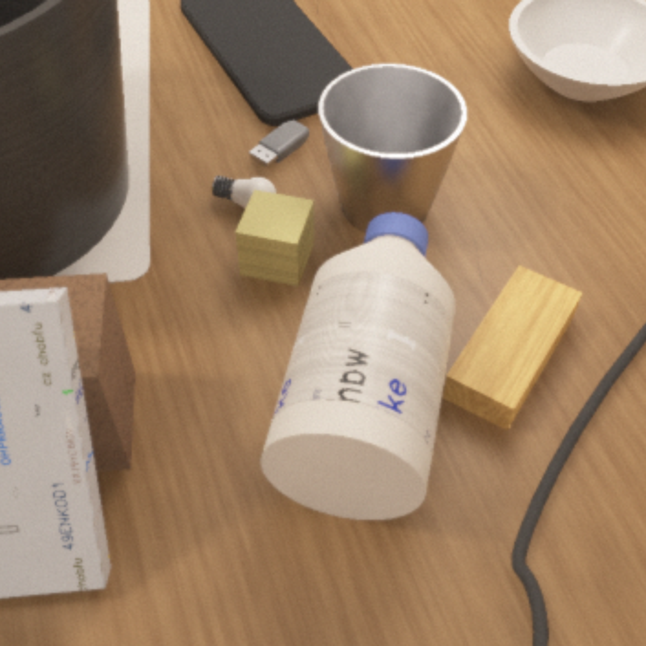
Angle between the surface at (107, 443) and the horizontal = 90 degrees
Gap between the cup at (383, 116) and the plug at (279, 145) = 4.0 cm
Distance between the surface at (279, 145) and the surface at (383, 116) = 6.5 cm
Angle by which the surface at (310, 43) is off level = 0 degrees
